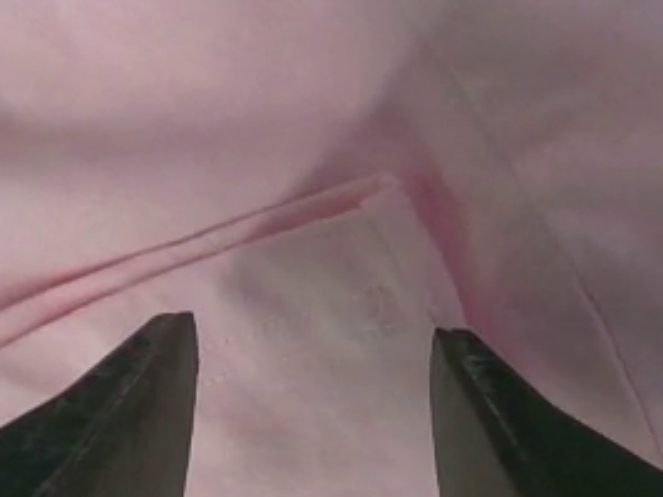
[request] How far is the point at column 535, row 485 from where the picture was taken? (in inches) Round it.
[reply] 3
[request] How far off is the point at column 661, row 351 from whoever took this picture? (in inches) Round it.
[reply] 6
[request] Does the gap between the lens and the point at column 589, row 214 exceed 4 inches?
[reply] yes
